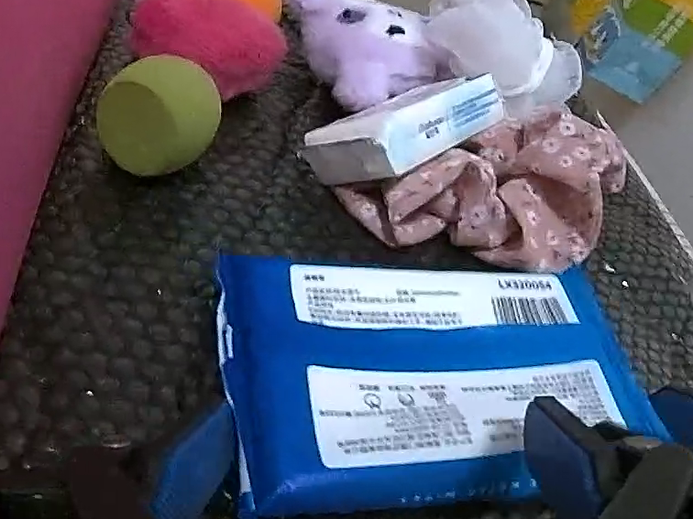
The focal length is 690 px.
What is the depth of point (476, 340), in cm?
18.6
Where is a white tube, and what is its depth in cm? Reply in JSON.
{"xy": [411, 124], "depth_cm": 23.8}
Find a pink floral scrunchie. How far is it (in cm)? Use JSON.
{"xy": [501, 197], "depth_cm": 24.8}
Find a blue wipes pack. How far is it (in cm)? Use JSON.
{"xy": [419, 380], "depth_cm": 17.1}
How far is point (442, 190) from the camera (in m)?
0.245
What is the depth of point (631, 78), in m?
0.866
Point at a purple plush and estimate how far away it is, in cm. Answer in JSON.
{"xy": [366, 45], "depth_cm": 29.8}
